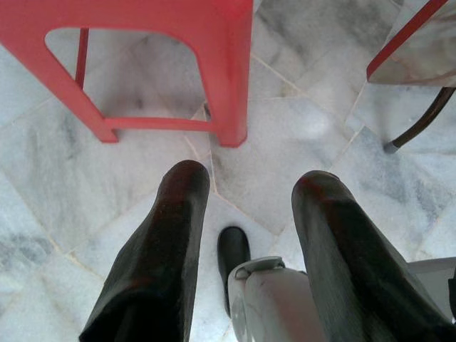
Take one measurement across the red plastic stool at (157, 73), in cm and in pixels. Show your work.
Real size ≈ 28.0 cm
Opposite edges: (33, 73), (248, 73)
Apparent size = 248 − 33 = 215 px
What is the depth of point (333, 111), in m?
0.685
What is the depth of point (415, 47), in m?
0.331
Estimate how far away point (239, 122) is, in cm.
52.7
